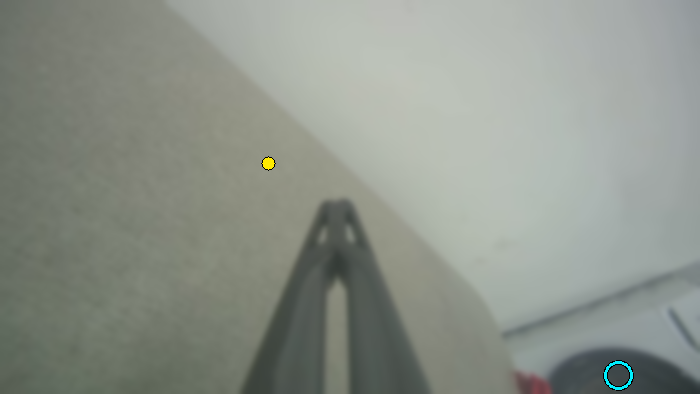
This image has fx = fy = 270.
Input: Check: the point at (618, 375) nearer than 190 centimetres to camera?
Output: yes
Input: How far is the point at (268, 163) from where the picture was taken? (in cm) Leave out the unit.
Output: 29.3
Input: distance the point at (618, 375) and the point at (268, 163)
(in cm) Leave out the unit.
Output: 130.6
